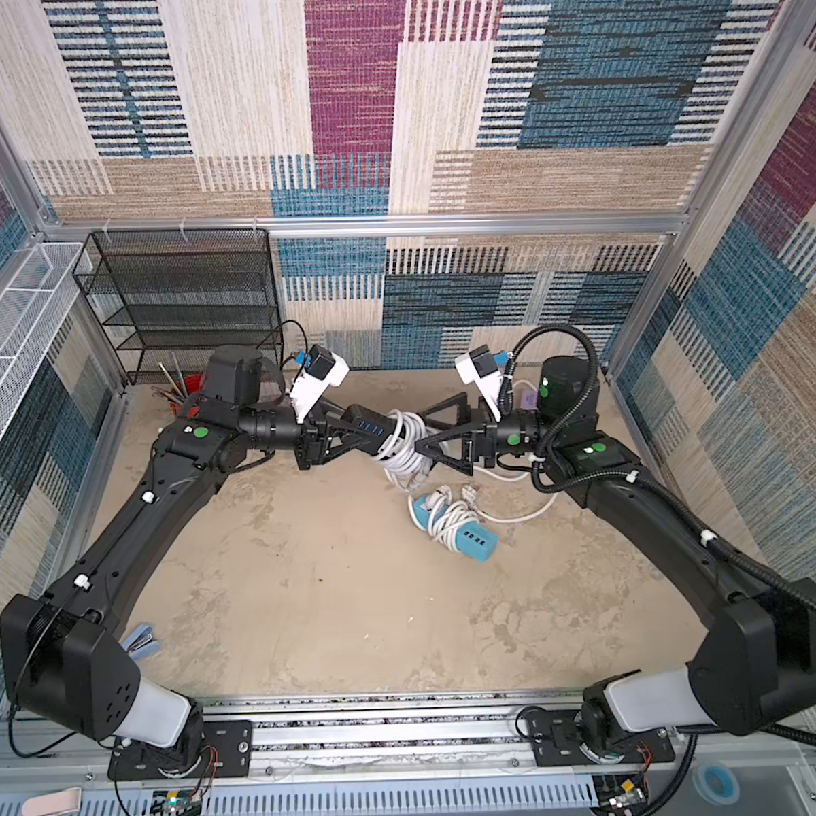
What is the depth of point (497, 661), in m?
0.830
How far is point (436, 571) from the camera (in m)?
0.924
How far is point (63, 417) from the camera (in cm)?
104.0
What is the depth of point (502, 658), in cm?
83.4
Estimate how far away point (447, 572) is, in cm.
91.8
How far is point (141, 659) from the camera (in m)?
0.828
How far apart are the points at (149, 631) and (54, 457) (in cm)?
40.0
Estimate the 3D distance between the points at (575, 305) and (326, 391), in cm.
76.5
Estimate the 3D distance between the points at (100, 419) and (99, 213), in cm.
47.6
